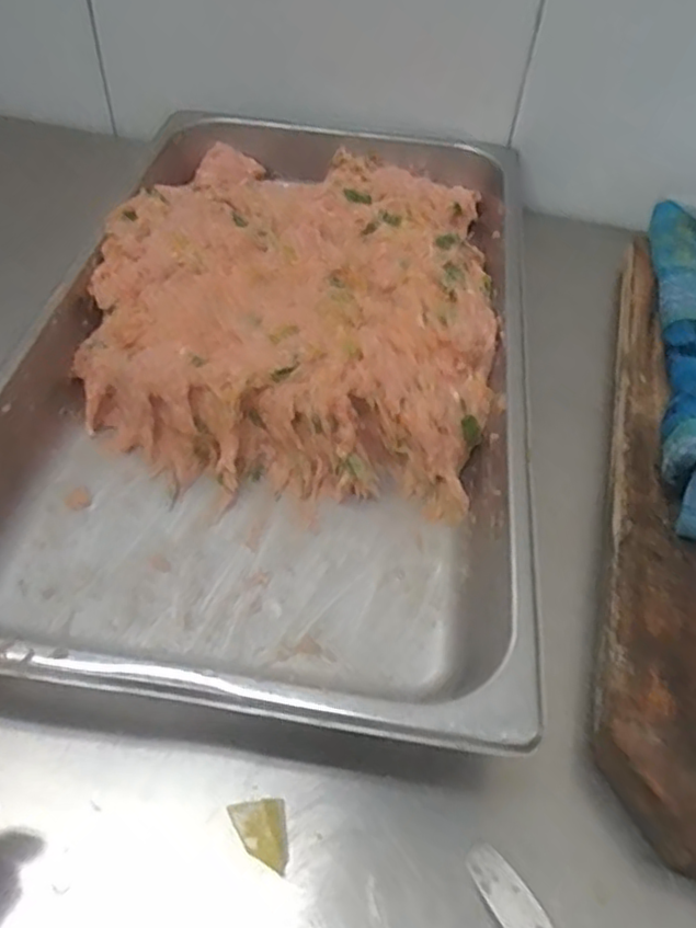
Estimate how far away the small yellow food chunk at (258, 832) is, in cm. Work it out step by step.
Opposite edges: (277, 798), (277, 874)
Actual size ≈ 3.4 cm
Size in the image = 874 - 798 = 76 px
Focal length ≈ 720 px
Distance = focal length * actual size / size in the image = 720 * 3.4 / 76 = 32.2 cm
